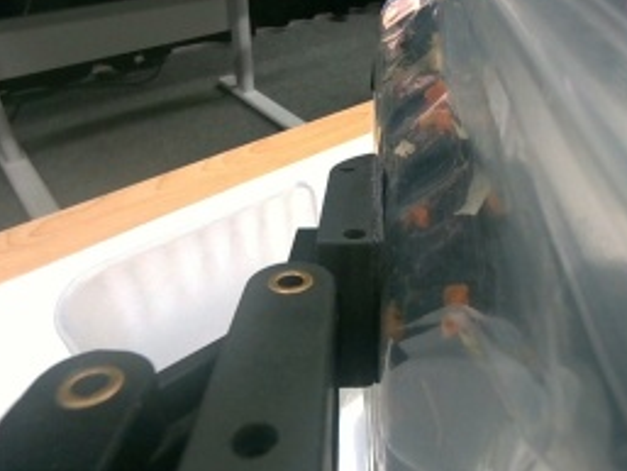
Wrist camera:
Input: Need depth of the point at (315,30) from the camera.
A. 3.89 meters B. 1.54 meters C. 2.45 meters D. 6.18 meters
Output: C
Input: How far is the point at (125,162) from me, looking through this camera?
A. 1.65 meters B. 7.31 meters C. 3.47 meters
Output: A
Input: Looking at this photo, what's the depth of the point at (442,384)?
A. 0.06 meters B. 0.04 meters C. 0.03 meters D. 0.02 meters
Output: A
